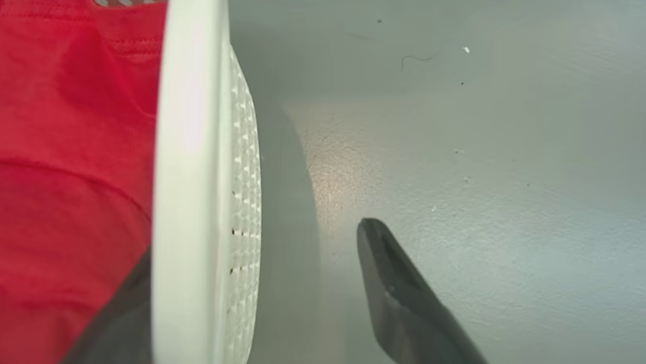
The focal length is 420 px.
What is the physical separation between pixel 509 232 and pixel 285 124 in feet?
0.429

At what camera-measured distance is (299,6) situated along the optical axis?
0.846 feet

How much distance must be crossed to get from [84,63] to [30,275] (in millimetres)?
81

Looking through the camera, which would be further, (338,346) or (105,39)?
(338,346)

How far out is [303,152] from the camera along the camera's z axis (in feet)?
0.782

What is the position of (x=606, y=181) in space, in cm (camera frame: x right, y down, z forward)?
(13.8, 0.0, 21.8)

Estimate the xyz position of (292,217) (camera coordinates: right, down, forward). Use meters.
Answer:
(-0.018, 0.020, 0.230)

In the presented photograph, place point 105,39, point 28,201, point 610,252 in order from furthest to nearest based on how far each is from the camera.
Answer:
point 610,252
point 105,39
point 28,201

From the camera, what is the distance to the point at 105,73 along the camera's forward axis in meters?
0.153

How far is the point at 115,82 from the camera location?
0.504 ft

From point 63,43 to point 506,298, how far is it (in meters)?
0.221

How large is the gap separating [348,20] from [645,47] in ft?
0.500

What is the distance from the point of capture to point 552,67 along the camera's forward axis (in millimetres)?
233

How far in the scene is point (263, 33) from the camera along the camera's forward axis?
0.840 feet

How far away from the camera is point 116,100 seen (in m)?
0.150

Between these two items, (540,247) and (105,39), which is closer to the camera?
(105,39)

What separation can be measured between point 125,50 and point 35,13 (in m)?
0.040

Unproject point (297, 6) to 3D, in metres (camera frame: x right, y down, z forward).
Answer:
(-0.016, -0.103, 0.258)

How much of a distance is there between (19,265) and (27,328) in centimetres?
1.7

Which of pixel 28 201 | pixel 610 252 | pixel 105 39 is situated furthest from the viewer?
pixel 610 252

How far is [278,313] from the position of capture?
22.0cm

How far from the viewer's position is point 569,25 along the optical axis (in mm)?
237

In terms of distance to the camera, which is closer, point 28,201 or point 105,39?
point 28,201
